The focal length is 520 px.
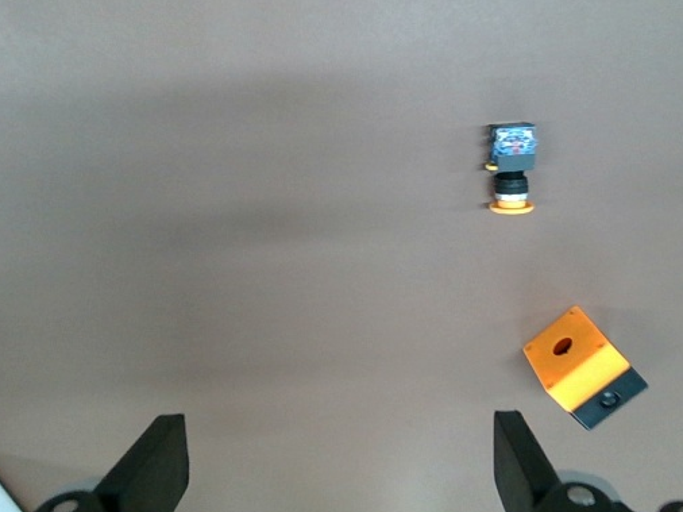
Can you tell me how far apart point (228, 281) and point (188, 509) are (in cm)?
29.5

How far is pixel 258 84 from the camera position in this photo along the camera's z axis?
44.3 centimetres

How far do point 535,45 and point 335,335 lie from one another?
1.074ft

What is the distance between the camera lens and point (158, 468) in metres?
0.135

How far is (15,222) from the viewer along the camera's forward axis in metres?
0.494

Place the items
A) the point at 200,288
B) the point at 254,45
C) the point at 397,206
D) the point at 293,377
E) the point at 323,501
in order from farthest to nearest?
1. the point at 323,501
2. the point at 293,377
3. the point at 200,288
4. the point at 397,206
5. the point at 254,45

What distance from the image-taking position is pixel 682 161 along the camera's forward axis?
455mm

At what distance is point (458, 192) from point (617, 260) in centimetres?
17.5

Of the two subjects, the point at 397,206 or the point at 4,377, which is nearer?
the point at 397,206

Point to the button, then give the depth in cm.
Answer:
[513,168], 43.8 cm

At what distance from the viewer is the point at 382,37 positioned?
42.5cm

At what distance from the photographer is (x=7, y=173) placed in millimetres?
478

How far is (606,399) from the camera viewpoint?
1.535 feet

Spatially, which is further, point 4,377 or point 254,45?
point 4,377

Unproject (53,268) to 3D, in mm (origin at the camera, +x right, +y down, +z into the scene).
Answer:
(-272, 11, 511)

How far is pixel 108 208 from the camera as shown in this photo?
19.21 inches

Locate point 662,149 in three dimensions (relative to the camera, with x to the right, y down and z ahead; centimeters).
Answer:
(29.3, -9.7, 45.2)

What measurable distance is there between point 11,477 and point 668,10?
0.802 m

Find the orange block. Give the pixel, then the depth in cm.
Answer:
(575, 358), 46.5 cm
